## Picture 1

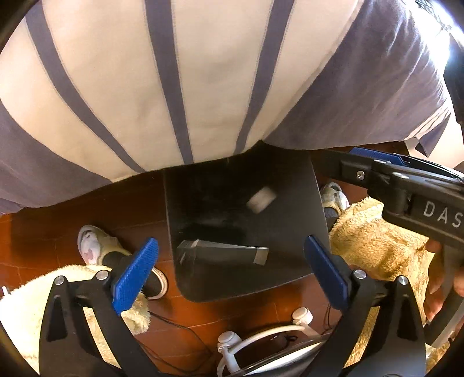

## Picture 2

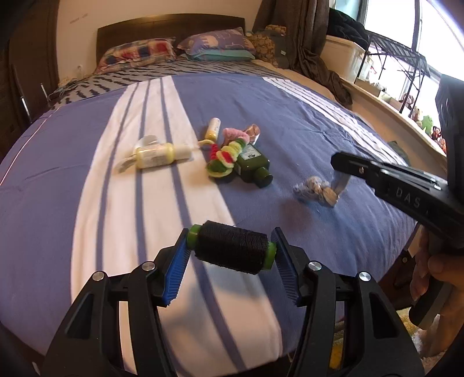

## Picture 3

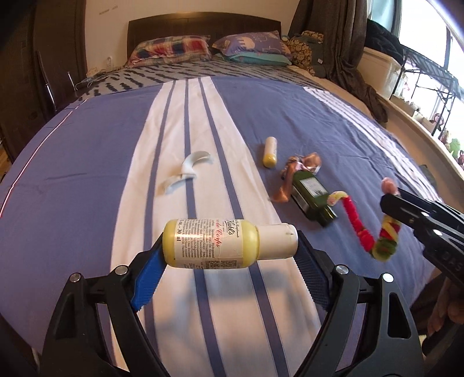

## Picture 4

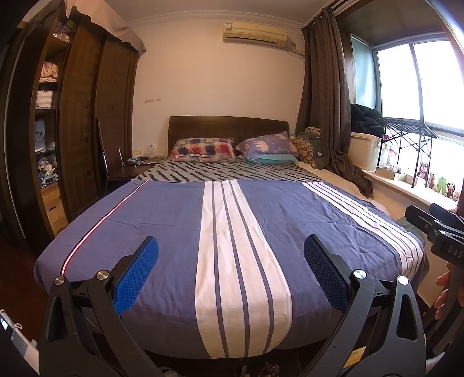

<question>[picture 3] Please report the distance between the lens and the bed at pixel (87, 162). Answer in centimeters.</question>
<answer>about 25.4 centimetres</answer>
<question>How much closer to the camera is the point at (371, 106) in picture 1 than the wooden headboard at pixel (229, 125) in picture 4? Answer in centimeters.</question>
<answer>193.5 centimetres</answer>
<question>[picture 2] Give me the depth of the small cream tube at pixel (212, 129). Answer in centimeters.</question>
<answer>about 30.1 centimetres</answer>
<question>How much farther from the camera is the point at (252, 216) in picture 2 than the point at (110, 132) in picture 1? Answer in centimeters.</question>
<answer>10.3 centimetres</answer>
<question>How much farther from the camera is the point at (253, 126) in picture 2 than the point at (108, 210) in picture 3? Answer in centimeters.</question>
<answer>9.9 centimetres</answer>
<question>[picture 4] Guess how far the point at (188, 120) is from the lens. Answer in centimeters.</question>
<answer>about 200.9 centimetres</answer>
